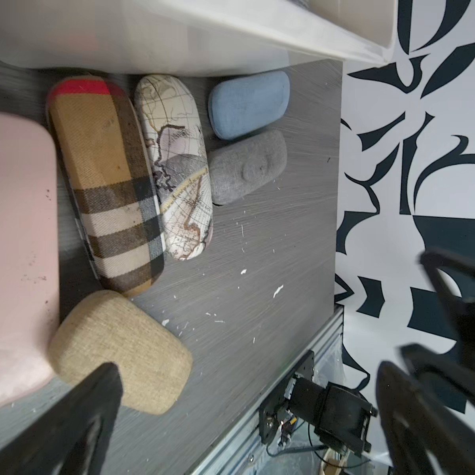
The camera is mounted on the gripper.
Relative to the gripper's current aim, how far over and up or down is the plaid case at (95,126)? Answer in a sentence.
To face the plaid case head-on, the hand should translate 9.6 cm to the left and 6.6 cm up.

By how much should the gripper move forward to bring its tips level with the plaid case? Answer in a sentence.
Counting only the direction the gripper points, the plaid case is ahead of the jaw tips by 12.2 cm.

